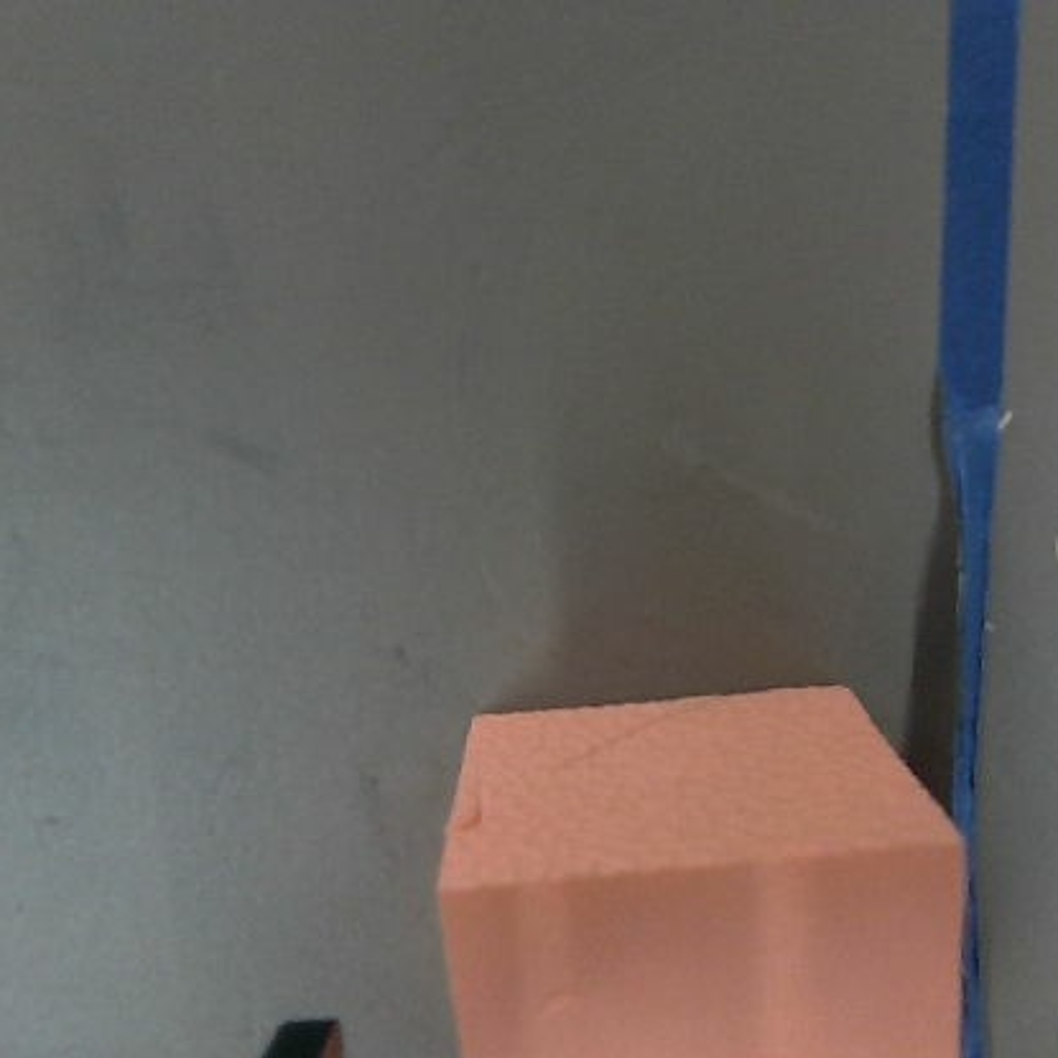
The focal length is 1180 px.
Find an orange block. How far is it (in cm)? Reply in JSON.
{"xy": [702, 893], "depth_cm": 12.8}
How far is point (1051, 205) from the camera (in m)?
0.17
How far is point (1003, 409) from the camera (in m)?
0.18
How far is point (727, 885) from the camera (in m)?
0.13
